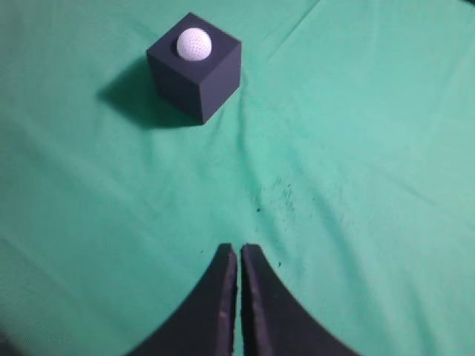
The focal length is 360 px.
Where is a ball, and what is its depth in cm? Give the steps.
Position in the image: (194, 44)
Endpoints: (177, 44), (211, 44)
Span in the image = 211 − 177 = 34 px
Physical span ≈ 3.8 cm
Depth = focal length × physical span / span in the image = 360 × 3.8 / 34 = 40.2 cm
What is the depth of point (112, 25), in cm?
55.4
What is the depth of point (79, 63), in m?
0.518
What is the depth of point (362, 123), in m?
0.480
